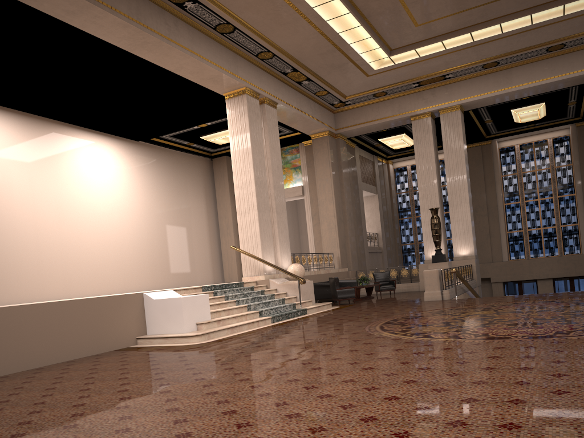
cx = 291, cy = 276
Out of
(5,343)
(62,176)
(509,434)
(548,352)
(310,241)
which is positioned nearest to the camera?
(509,434)

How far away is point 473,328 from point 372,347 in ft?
5.85

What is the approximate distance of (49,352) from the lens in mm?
7780

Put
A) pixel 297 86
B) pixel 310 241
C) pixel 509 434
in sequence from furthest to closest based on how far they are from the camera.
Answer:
pixel 310 241
pixel 297 86
pixel 509 434

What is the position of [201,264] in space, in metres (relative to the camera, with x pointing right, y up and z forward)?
(-3.72, 0.48, 20.68)

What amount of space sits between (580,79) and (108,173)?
15.6 metres

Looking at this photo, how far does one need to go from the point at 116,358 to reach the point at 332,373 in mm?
4210

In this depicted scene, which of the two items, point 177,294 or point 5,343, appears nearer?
point 5,343

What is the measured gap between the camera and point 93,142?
16275 mm

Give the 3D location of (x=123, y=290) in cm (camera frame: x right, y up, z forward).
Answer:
(-565, -45, 1685)

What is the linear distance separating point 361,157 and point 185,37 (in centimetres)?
1219

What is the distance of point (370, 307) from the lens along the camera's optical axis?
12.8 metres

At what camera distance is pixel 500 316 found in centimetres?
831

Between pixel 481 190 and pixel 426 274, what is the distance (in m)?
12.5

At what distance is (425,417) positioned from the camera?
3286 mm

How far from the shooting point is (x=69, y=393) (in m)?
5.32

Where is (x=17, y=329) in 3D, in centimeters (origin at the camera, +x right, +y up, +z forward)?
(-402, -78, 736)

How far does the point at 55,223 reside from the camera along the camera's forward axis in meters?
14.8

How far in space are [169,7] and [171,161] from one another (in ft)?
28.8

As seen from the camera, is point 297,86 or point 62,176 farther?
point 297,86

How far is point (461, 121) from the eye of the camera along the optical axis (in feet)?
57.5

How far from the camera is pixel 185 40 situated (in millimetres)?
11610

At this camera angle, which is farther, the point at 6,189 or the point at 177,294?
the point at 6,189
